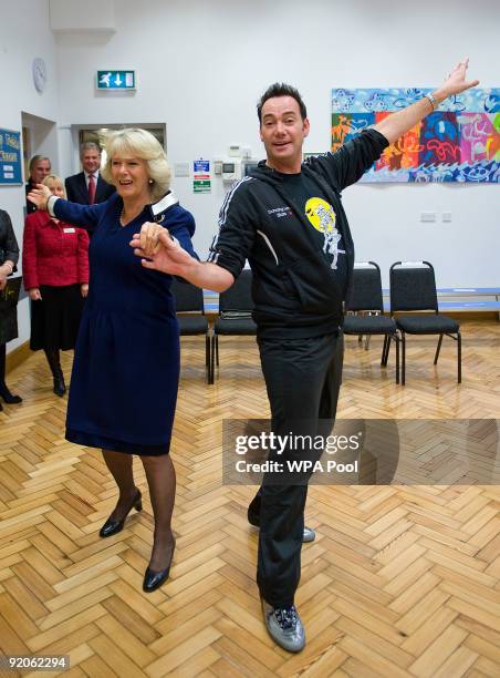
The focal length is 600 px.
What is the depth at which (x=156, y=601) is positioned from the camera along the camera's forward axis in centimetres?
233

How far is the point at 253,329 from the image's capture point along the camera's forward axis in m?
5.06

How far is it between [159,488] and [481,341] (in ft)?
16.9

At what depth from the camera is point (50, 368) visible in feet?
17.4

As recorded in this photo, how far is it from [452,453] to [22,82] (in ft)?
17.2

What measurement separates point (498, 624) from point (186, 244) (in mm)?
1796

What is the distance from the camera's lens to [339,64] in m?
7.08

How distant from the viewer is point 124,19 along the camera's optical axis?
6.95 m

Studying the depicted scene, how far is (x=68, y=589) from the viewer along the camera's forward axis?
2.40 m

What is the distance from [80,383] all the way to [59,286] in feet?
8.14

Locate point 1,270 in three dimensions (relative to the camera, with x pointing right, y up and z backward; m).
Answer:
(-1.77, 0.49, -4.26)

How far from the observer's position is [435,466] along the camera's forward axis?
3473 mm

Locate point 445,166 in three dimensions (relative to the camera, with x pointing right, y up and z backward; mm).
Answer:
(2382, 2099, -7270)

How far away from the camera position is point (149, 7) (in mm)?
6922

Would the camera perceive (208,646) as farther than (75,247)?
No

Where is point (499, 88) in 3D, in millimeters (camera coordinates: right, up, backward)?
(3018, 3031, -7207)

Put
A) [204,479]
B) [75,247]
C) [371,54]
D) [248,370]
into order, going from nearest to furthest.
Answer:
[204,479]
[75,247]
[248,370]
[371,54]

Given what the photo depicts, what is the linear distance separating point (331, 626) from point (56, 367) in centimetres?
337

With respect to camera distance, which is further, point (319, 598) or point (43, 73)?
point (43, 73)

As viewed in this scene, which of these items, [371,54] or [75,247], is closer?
[75,247]

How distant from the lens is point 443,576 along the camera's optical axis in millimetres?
2480

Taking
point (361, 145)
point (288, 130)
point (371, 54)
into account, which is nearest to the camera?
point (288, 130)

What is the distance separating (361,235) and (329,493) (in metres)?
4.82
